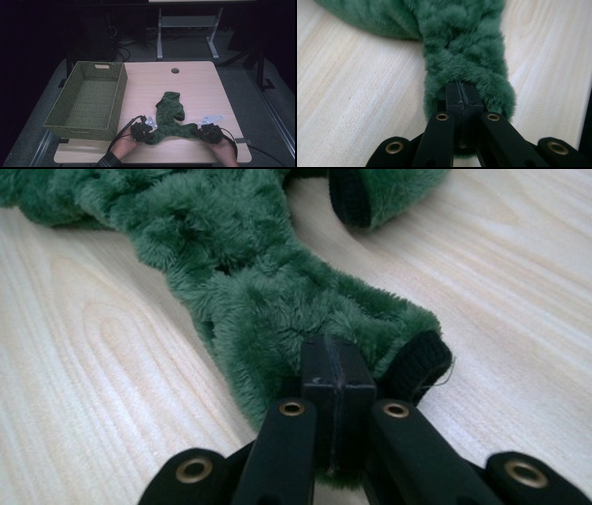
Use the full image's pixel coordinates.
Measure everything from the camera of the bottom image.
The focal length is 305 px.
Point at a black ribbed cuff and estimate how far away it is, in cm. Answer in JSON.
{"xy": [420, 360], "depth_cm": 8.4}
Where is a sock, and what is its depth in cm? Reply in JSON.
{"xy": [244, 287], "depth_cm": 9.8}
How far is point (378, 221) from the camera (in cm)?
13.3
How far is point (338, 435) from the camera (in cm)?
7.4
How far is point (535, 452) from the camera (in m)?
0.10
